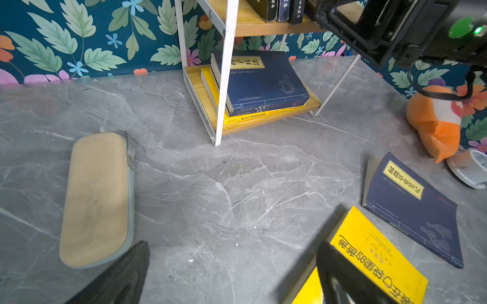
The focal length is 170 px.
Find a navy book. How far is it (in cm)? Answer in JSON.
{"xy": [401, 198], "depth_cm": 35.0}
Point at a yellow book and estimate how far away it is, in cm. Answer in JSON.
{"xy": [207, 77], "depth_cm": 36.6}
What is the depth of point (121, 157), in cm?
26.1
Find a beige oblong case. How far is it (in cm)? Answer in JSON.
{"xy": [97, 230], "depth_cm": 20.3}
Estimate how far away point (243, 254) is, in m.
0.258
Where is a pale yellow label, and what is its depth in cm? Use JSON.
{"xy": [398, 175], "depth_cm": 36.3}
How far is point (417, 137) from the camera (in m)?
0.487
